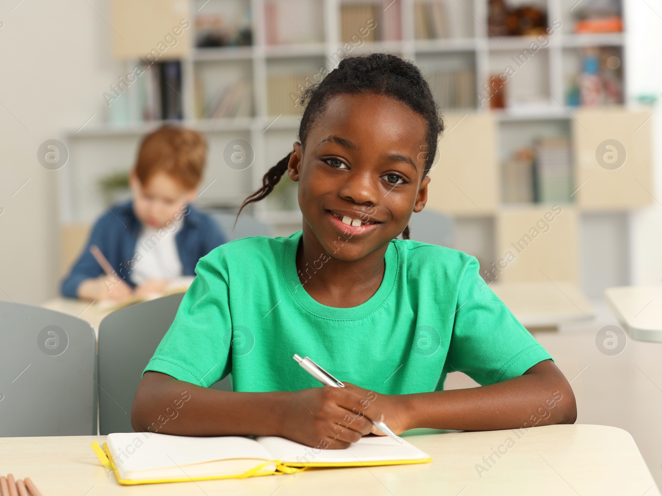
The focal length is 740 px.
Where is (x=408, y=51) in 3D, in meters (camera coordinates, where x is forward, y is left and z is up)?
(4.51, -0.47, 1.20)

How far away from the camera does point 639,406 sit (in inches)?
119

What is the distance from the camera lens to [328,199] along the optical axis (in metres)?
1.09

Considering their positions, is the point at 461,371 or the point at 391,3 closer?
the point at 461,371

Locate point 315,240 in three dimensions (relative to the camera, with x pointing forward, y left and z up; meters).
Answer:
(1.19, 0.02, 0.01)

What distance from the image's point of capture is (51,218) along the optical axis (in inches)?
189

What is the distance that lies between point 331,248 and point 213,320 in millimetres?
209

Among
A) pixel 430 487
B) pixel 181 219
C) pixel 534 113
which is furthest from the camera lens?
pixel 534 113

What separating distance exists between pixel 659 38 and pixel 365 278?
4.16 meters

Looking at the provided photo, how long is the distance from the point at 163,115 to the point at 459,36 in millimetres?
1928

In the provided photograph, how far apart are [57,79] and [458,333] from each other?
13.9 ft

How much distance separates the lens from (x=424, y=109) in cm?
115

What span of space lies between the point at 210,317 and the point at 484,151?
357cm

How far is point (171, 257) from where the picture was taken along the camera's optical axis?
2.87m

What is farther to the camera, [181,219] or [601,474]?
[181,219]

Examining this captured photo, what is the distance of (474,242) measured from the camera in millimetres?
4788

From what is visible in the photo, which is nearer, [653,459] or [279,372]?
[279,372]

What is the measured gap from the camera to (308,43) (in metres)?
4.66

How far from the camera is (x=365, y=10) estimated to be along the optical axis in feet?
14.8

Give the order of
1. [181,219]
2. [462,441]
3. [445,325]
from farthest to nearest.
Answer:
1. [181,219]
2. [445,325]
3. [462,441]

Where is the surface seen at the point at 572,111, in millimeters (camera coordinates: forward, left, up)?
(4486, -1474, 832)

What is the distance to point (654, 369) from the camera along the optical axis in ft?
11.9

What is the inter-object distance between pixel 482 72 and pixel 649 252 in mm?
1570
